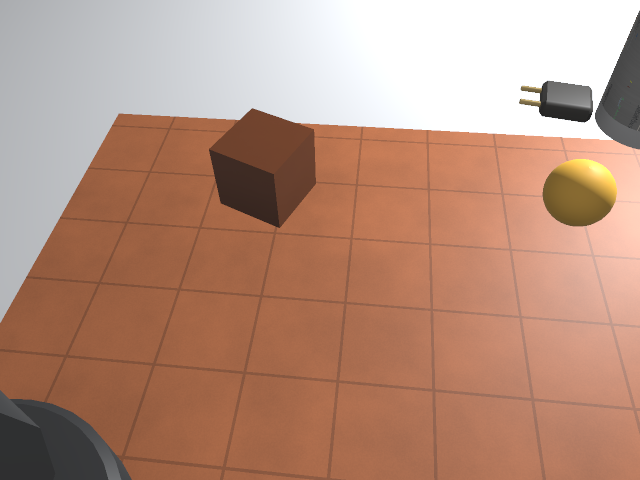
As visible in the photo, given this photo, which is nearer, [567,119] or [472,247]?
[472,247]

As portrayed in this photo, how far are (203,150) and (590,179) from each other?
267mm

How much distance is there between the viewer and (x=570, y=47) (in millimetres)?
509

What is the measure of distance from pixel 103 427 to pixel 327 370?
0.118 meters

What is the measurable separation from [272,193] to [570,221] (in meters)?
0.186

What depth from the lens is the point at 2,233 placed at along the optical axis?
1.219ft

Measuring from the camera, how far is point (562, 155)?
40.9cm

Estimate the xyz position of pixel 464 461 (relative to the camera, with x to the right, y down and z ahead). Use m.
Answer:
(0.069, 0.106, 0.267)

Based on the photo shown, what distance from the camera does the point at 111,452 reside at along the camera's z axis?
0.244 m

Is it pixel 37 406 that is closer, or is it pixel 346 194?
pixel 37 406

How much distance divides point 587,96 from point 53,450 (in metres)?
0.430

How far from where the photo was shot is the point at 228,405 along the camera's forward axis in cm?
28.7

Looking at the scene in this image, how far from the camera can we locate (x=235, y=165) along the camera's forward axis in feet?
1.129

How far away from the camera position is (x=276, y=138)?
1.155ft

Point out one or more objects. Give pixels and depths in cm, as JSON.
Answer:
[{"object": "block", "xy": [264, 166], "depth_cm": 33.5}, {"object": "charger", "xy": [562, 101], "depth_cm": 43.2}]

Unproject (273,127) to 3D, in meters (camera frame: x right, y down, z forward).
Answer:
(-0.030, -0.073, 0.360)

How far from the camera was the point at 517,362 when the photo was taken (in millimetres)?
300

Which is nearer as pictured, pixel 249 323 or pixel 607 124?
pixel 249 323
